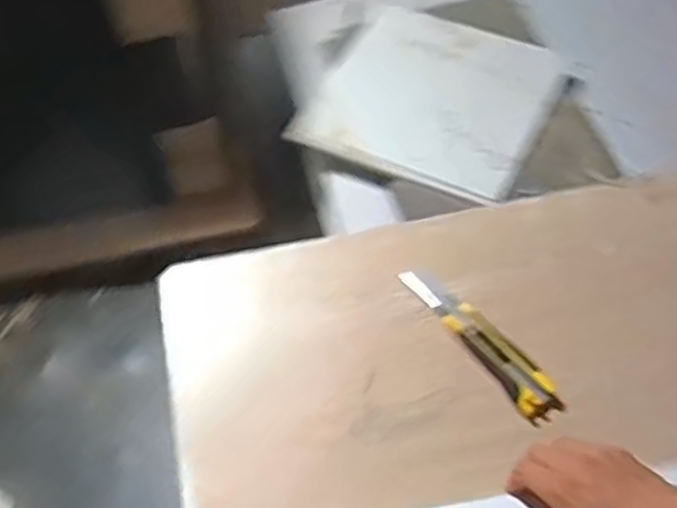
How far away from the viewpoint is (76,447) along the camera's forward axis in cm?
169.2

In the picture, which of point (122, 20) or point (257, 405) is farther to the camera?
point (122, 20)

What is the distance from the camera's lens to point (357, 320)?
789 mm

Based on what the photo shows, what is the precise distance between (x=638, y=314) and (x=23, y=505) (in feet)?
4.477

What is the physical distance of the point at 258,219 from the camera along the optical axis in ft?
6.368

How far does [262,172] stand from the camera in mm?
1877

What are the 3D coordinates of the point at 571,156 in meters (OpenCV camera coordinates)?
(0.438, -0.183, 1.495)

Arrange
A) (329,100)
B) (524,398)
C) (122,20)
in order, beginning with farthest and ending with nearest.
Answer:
(329,100) > (122,20) > (524,398)

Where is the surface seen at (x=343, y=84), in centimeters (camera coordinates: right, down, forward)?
(1.2, -40.1, 187.6)

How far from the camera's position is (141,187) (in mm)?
1929

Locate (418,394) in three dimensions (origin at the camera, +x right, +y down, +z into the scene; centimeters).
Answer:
(7.5, 13.2, 74.4)

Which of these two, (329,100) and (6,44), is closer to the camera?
(6,44)

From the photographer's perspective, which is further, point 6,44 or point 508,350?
point 6,44

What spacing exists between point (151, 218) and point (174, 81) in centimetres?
40.4

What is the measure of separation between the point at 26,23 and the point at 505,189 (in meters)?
1.058

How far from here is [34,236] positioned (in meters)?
2.014

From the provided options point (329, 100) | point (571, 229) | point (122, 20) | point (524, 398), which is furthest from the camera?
point (329, 100)

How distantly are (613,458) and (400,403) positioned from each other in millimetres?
201

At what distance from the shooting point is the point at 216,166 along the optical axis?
1.866 meters

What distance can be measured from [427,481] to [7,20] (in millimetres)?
1419

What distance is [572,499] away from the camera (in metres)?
0.610

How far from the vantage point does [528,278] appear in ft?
2.723

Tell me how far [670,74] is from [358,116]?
718 mm
